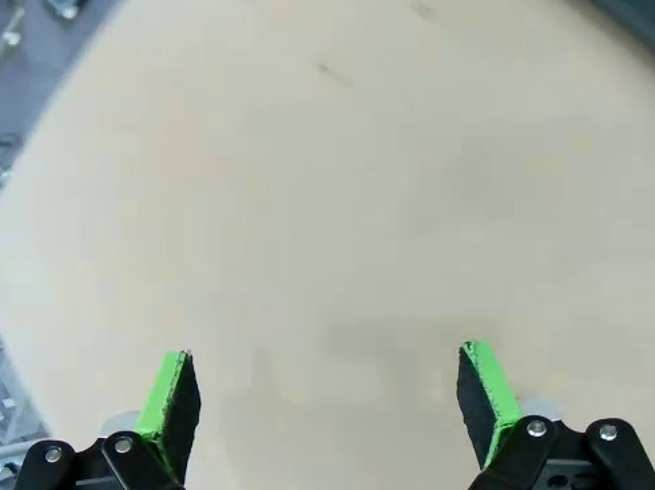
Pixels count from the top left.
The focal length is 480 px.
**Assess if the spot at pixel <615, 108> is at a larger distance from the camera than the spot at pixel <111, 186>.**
No.

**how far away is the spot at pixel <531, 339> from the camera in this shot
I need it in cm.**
20.0

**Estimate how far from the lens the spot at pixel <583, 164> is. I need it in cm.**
19.3

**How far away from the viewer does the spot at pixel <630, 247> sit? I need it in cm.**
18.5

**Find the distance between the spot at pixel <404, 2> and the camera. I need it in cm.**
22.5

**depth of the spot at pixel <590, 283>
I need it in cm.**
19.1

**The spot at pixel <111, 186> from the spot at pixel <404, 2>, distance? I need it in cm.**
21.0

